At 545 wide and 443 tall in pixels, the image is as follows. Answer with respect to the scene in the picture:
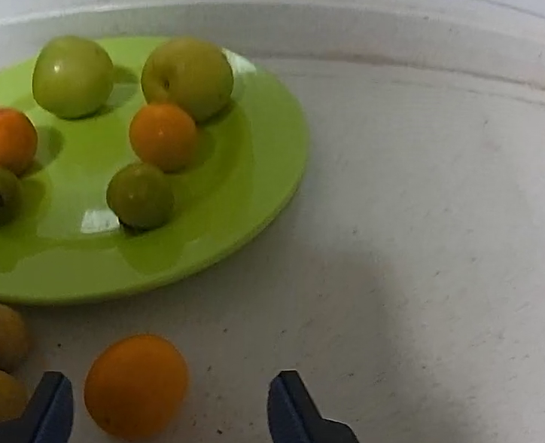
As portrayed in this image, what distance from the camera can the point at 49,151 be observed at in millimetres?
234

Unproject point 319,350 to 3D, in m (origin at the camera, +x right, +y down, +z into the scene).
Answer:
(0.019, 0.049, 0.174)

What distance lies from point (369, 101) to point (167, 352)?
0.734 feet

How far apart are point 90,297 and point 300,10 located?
252mm

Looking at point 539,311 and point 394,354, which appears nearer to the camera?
point 394,354

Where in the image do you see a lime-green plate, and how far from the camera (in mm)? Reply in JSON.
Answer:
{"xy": [262, 206], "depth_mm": 197}

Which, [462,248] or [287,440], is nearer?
[287,440]

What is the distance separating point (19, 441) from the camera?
72 mm

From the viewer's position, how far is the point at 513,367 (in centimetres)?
17.5

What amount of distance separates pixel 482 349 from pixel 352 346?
0.197ft

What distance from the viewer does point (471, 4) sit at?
0.323 m

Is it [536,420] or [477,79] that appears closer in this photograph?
[536,420]

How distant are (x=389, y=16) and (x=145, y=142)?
21.7cm

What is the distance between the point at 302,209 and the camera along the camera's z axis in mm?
224

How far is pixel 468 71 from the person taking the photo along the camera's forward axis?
352mm

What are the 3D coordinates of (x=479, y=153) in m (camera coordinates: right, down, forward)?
(0.135, -0.044, 0.275)

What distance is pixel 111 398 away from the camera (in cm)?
12.9

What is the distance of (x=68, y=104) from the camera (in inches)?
9.31
